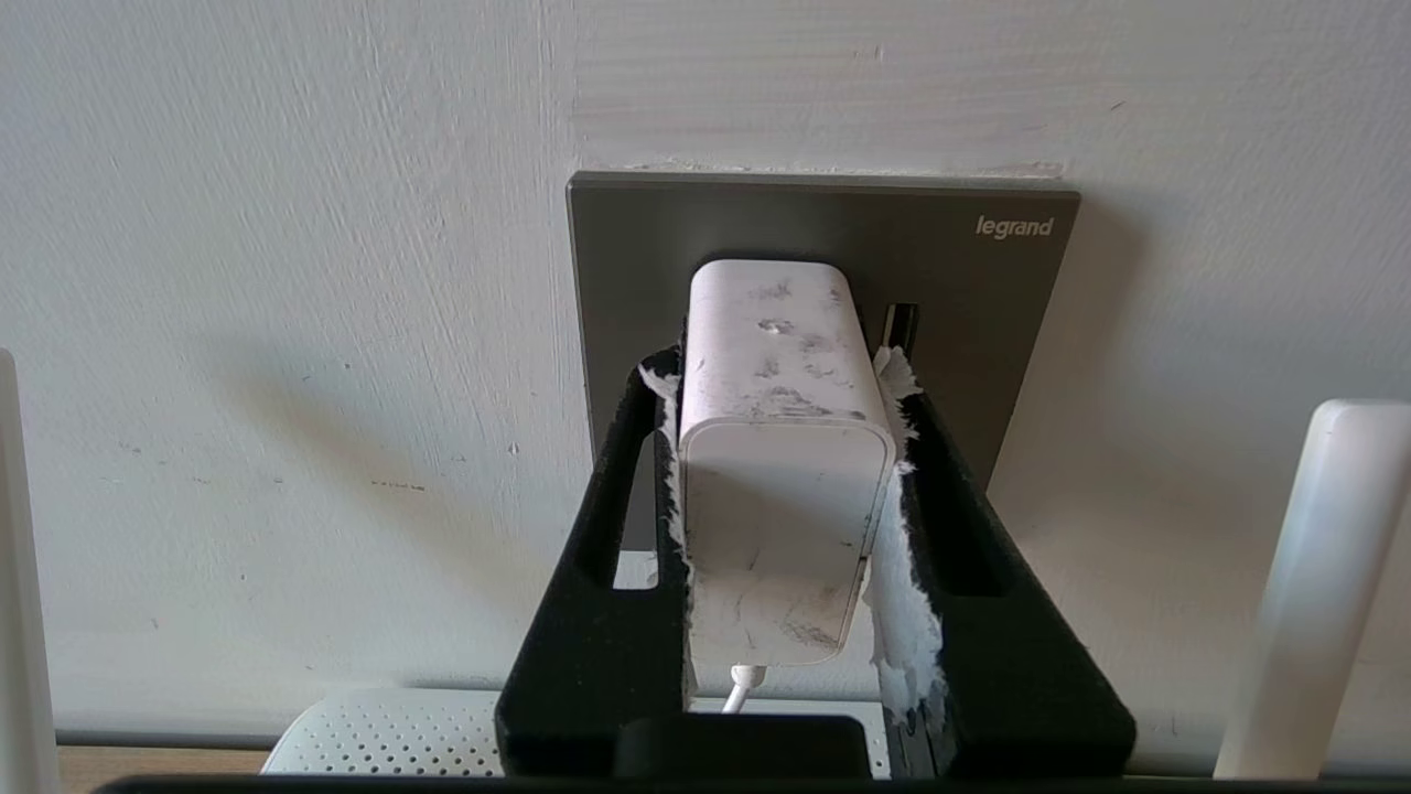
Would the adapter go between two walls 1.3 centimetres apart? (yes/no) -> no
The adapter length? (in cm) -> 7.1
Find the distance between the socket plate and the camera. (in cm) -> 14.4
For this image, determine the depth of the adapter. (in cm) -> 10.0
